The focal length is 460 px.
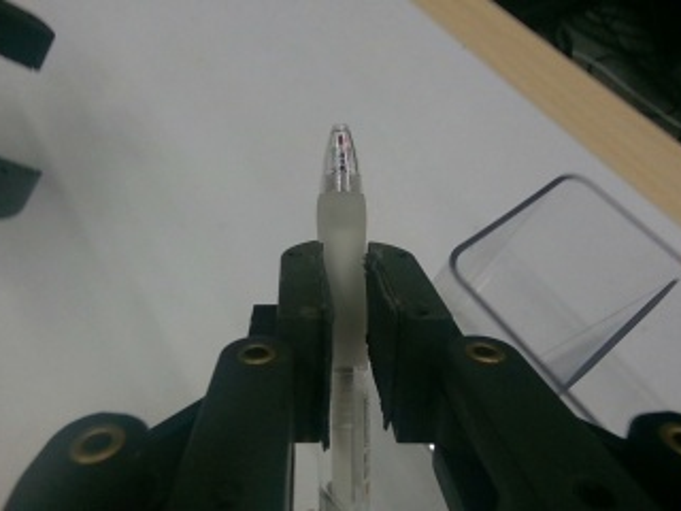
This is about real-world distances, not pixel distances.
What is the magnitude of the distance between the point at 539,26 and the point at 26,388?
1.63 m

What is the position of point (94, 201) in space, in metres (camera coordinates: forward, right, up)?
(0.240, -0.133, 0.029)

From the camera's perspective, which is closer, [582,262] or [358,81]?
[582,262]

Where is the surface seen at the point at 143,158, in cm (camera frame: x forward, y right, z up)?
(25.9, -11.4, 5.6)

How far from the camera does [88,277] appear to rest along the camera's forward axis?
21.6 centimetres

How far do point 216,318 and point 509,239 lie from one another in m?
0.17

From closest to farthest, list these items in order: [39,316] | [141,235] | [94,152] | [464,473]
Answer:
1. [464,473]
2. [39,316]
3. [141,235]
4. [94,152]

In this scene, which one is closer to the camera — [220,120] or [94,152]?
[94,152]

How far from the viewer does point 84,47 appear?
29.9 cm

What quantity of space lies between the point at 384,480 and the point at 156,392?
4.04 inches

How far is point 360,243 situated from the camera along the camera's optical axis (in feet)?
0.31

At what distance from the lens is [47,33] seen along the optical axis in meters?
0.20

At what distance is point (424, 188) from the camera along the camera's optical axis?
0.907 feet

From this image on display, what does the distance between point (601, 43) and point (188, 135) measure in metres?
1.59

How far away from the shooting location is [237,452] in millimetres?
48

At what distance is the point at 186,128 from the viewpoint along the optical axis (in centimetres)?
27.5

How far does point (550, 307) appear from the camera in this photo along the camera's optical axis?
24.7 cm

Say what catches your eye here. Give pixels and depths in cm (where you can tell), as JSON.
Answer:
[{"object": "translucent pen", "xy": [341, 201], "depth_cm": 9.4}, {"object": "clear plastic tray", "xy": [599, 309]}]
